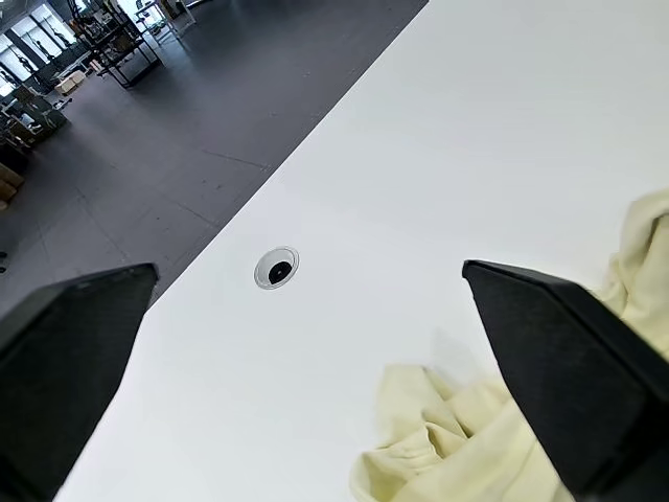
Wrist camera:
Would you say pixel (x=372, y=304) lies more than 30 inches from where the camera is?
no

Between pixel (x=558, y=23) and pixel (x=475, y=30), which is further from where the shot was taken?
pixel (x=475, y=30)

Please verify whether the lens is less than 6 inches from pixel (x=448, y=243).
no

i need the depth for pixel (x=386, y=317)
11.6 inches

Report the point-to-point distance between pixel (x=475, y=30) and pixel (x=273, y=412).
26.2 inches

